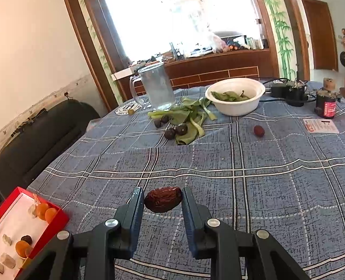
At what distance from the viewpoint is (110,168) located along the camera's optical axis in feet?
1.06

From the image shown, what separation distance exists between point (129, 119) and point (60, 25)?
149.0cm

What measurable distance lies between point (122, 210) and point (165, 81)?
0.42 meters

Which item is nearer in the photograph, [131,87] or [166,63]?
[131,87]

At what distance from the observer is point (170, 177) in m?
0.26

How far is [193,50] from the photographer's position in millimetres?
1103

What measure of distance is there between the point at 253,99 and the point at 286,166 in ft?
0.55

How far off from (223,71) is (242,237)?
105.6 cm

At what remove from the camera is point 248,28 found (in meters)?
0.89

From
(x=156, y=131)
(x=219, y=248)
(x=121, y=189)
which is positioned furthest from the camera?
(x=156, y=131)

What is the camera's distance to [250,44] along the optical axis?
2.709 feet

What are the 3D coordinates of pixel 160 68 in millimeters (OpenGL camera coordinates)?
(-30, 203, -432)

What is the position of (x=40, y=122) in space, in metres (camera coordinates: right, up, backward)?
(-0.974, 0.151, -0.933)

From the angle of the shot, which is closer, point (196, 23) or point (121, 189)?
point (121, 189)

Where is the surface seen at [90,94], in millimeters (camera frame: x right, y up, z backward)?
(-856, 492, -1547)

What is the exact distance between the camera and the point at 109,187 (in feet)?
0.90

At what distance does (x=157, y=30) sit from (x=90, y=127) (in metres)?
0.92

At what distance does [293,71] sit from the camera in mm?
892

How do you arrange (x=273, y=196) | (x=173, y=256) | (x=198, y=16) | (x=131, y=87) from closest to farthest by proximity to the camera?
(x=173, y=256) → (x=273, y=196) → (x=131, y=87) → (x=198, y=16)

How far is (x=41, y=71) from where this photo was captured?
39.72 inches

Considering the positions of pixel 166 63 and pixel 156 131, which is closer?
pixel 156 131

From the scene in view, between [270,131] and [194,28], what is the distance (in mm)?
1068

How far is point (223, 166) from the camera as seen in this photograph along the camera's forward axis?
24.7cm
